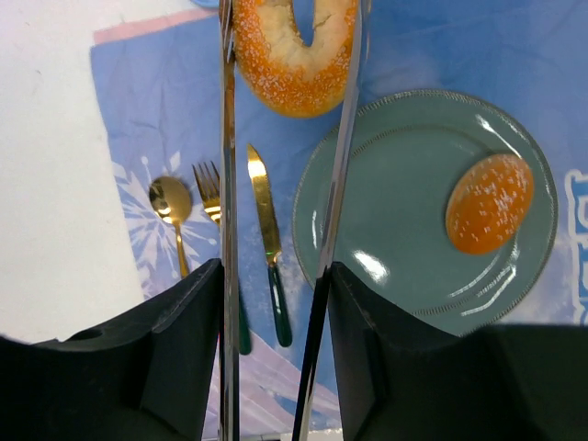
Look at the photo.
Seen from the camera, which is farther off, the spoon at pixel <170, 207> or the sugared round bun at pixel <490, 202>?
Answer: spoon
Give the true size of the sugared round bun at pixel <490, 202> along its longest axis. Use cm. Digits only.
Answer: 8.4
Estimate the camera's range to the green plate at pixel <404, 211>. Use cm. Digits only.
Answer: 31.8
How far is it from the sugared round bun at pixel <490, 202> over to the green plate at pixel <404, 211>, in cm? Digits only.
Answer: 7.0
